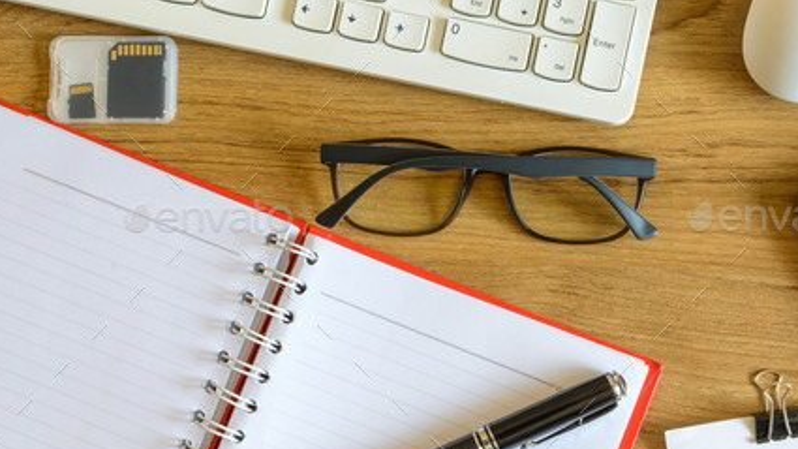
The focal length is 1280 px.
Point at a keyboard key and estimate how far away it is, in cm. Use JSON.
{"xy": [487, 46], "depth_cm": 49.4}
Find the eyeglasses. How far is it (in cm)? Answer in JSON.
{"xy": [451, 173], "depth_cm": 51.7}
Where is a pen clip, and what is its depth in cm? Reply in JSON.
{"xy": [569, 427], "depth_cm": 49.1}
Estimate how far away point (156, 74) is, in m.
0.512
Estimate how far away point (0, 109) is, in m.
0.507
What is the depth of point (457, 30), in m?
0.494
